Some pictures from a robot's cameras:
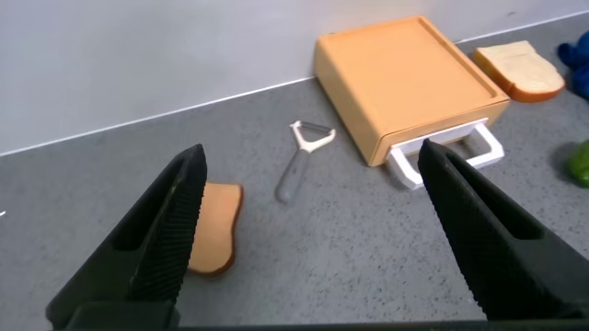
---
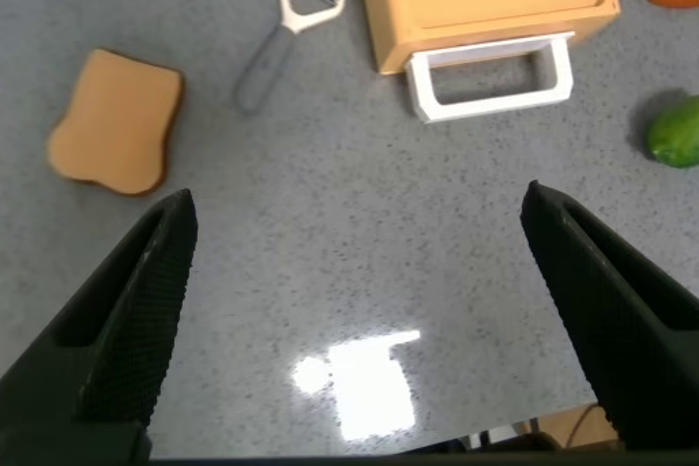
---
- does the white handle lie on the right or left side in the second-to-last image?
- right
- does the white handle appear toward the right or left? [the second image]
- right
